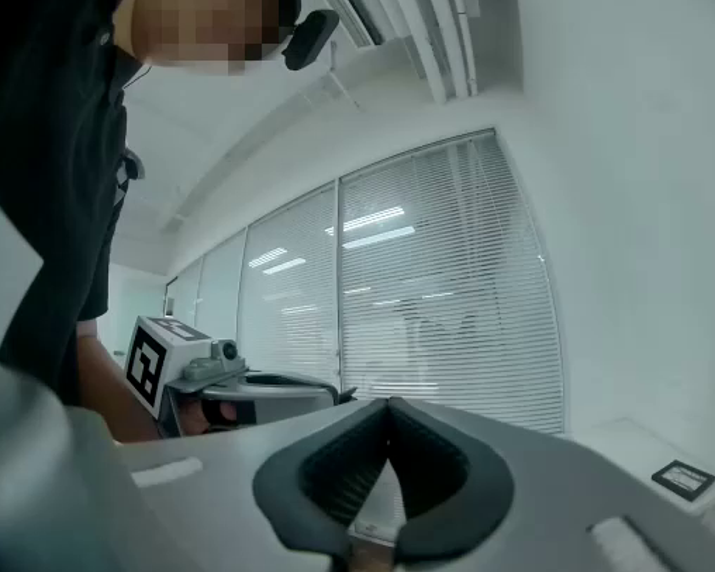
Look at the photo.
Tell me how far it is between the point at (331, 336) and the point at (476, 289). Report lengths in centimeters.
87.3
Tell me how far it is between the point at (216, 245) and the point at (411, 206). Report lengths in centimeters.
247.3
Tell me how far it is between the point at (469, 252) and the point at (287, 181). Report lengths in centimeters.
174.0
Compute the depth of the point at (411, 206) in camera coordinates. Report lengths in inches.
47.2
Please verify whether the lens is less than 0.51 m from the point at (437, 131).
no
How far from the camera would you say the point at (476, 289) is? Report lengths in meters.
0.926
